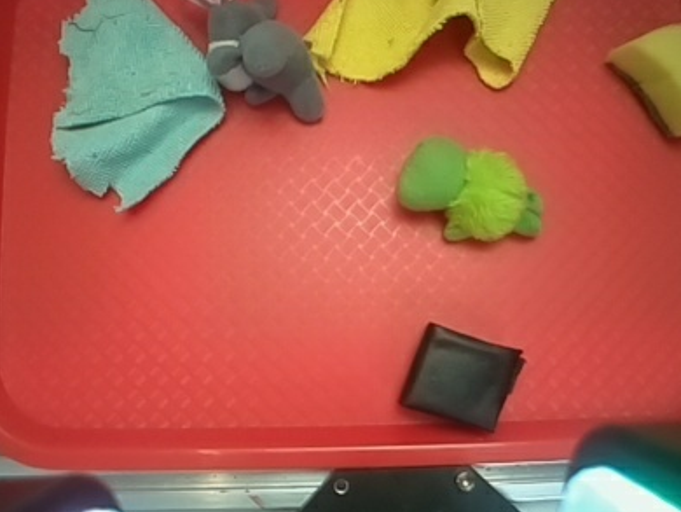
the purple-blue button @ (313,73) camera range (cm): Not visible
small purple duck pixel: Not in the image
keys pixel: Not in this picture
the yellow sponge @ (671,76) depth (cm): 28.1
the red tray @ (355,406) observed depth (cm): 28.2
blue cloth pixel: (130,89)
